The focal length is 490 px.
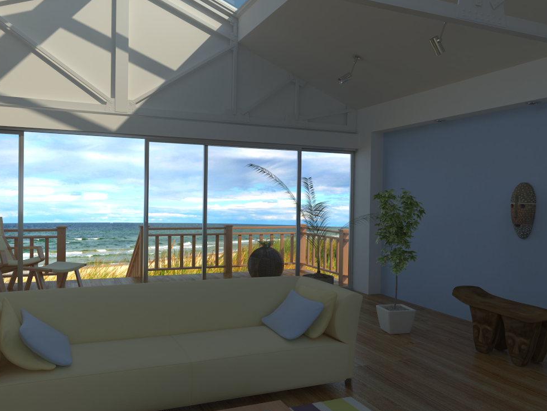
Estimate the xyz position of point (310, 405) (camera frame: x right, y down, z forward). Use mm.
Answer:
(230, 1236, 3064)

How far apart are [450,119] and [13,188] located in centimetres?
486

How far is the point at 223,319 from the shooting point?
363 centimetres

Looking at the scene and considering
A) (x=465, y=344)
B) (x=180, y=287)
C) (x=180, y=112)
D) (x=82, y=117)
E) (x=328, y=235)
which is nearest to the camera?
(x=180, y=287)

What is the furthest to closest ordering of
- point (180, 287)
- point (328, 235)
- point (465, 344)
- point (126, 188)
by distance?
point (126, 188) → point (328, 235) → point (465, 344) → point (180, 287)

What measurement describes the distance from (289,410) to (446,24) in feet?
11.5

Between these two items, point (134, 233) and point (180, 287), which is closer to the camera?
point (180, 287)

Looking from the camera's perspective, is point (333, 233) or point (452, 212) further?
point (333, 233)

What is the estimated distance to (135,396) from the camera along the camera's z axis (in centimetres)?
276

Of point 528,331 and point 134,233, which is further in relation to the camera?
point 134,233

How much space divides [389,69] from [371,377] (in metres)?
3.42

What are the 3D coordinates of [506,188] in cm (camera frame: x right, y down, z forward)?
(231, -17, 488)

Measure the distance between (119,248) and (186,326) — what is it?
9.11m

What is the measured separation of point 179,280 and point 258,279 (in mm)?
2362

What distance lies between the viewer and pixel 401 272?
6360 millimetres

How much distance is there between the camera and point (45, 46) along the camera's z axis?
5.41 metres

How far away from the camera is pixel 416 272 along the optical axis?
6.10 m

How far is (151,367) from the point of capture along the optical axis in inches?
111

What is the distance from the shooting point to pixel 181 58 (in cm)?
601

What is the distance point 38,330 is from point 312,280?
1.97m

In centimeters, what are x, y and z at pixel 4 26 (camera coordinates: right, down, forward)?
(-285, -189, 525)

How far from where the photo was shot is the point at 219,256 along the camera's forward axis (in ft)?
20.4

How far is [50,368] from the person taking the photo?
263 centimetres
